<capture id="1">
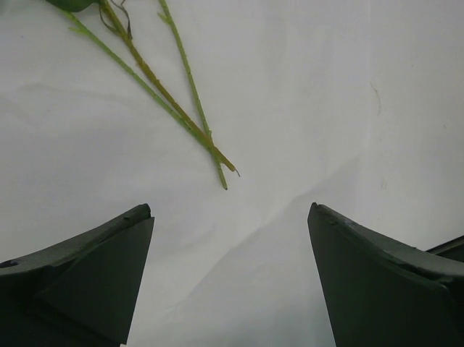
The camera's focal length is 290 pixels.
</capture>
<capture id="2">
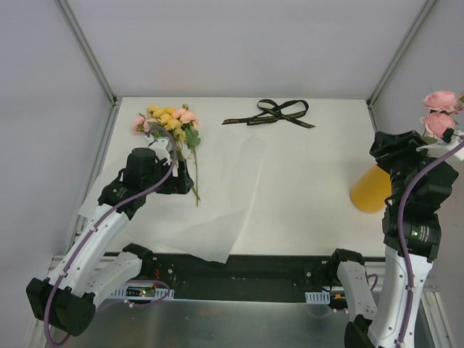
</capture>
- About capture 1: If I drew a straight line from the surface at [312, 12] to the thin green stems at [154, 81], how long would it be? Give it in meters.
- 0.202m.
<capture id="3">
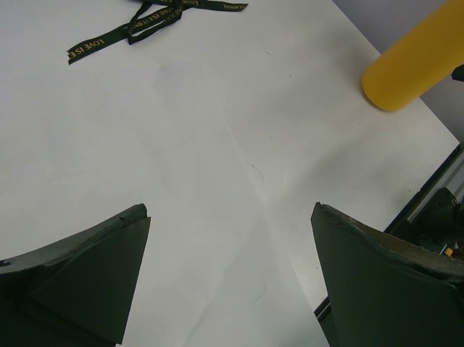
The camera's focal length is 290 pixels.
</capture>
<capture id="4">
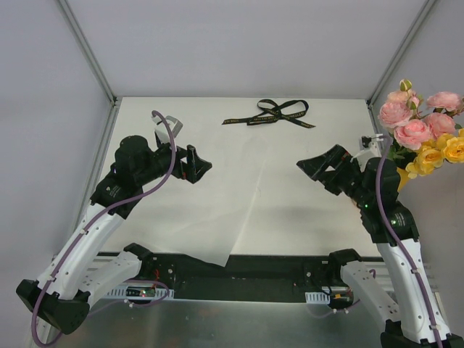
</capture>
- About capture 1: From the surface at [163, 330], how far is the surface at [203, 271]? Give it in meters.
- 0.074m.
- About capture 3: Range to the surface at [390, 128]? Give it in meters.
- 0.618m.
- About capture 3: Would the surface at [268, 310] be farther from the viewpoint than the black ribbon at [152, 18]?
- No.
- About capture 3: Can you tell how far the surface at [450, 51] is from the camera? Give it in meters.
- 0.482m.
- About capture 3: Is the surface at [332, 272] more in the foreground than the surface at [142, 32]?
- Yes.
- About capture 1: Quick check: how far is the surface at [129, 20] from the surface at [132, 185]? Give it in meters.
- 0.162m.
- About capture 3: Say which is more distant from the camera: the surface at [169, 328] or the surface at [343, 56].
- The surface at [343, 56].
